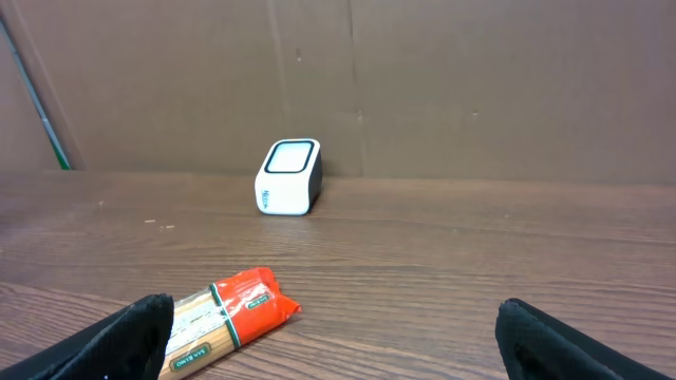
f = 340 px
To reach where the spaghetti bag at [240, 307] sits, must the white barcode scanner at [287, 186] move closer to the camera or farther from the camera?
closer
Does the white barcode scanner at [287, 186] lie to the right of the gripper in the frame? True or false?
False
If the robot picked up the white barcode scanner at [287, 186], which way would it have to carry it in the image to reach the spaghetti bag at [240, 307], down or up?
down
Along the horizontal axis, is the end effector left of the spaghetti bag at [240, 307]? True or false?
False
